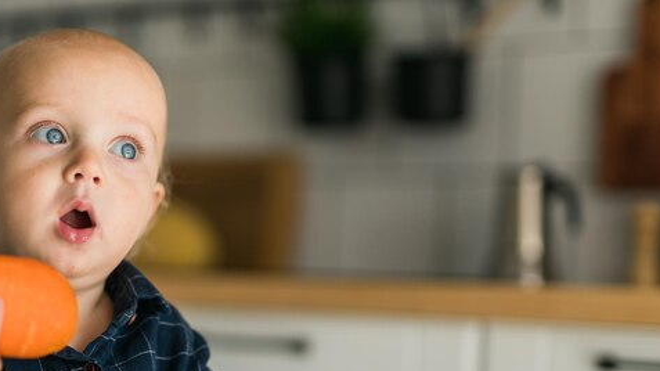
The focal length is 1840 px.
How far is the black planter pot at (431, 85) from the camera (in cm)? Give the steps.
Edges: (391, 85), (468, 85)
True size ~ 9.0 cm
Apparent size = 468 - 391 = 77 px
Distance from the camera = focal length * true size / apparent size = 1840 * 9.0 / 77 = 215.1 cm
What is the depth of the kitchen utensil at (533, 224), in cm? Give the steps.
Edges: (538, 162), (538, 285)
True size ~ 13.1 cm
Apparent size = 285 - 162 = 123 px
Distance from the camera = focal length * true size / apparent size = 1840 * 13.1 / 123 = 196.0 cm
